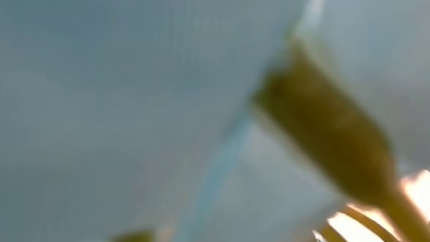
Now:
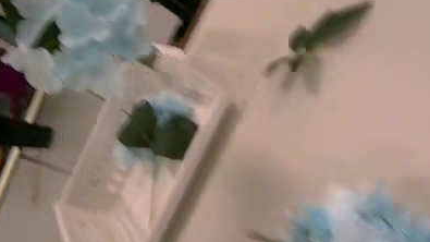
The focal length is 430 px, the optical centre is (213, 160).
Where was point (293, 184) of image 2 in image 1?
out of view
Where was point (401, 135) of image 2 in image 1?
out of view
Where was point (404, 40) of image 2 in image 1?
out of view
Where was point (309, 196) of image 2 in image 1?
out of view
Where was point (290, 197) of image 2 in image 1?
out of view
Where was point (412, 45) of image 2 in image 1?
out of view
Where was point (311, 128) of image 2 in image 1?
out of view
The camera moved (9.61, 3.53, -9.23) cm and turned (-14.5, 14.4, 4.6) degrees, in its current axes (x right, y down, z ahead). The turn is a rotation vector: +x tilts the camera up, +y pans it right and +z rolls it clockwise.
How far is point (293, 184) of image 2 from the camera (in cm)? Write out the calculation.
In image 1: out of view, so can't triangulate
Estimated depth ≈ 50.5 cm
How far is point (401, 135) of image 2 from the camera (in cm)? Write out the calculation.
In image 1: out of view, so can't triangulate
Estimated depth ≈ 40.9 cm
